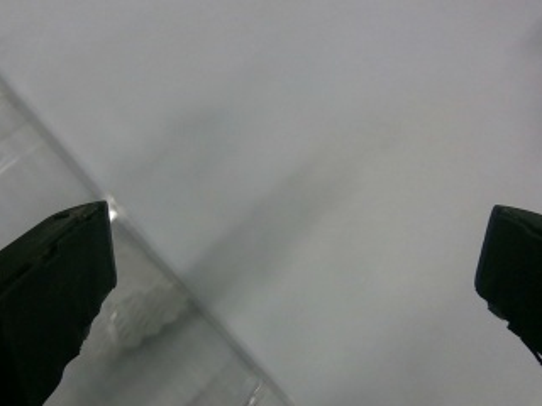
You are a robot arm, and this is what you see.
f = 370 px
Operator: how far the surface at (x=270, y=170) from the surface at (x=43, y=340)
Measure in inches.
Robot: about 7.6 in
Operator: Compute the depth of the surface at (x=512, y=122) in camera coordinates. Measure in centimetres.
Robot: about 28.8 cm
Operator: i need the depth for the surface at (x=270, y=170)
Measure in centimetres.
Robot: about 24.7 cm
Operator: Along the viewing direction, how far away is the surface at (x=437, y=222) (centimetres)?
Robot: about 25.7 cm
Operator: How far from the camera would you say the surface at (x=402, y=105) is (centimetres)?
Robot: about 27.6 cm
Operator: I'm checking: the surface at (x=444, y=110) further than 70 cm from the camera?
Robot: no
